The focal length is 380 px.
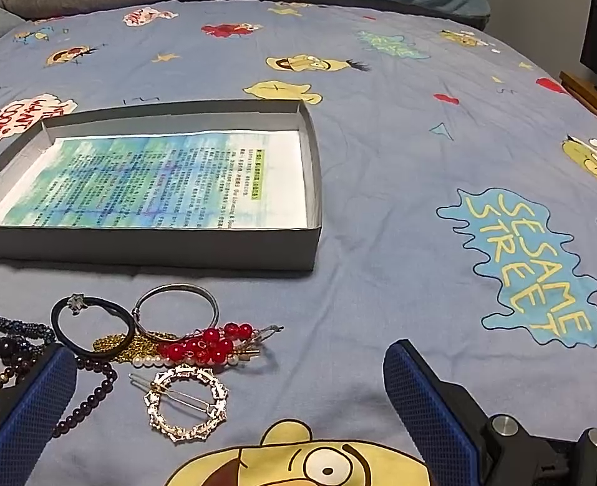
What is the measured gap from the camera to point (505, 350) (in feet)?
0.686

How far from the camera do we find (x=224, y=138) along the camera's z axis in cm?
36.1

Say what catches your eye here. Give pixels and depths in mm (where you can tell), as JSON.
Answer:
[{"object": "black hair tie", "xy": [92, 325]}, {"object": "shallow grey box", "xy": [131, 247], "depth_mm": 222}, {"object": "round gold hair clip", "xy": [186, 409], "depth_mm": 170}, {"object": "silver ring bangle", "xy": [176, 306]}]

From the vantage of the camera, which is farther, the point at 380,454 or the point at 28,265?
the point at 28,265

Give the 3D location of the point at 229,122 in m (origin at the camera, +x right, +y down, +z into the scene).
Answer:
(-0.066, -0.121, 0.366)

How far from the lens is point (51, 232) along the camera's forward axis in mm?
212

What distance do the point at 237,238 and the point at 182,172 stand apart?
5.24 inches

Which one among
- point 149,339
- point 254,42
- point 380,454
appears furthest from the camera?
point 254,42

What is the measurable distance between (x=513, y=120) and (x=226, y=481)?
21.13 inches

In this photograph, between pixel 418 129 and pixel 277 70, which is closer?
pixel 418 129

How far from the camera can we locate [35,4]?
869mm

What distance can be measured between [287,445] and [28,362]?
147 mm

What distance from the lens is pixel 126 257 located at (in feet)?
0.753

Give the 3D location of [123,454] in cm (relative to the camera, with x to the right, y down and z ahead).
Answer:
(-7.9, 10.3, 15.0)

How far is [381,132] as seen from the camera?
1.284ft

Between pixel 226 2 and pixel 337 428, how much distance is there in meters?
1.136

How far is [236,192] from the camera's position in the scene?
30.2 centimetres

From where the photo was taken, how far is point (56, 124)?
1.145 feet
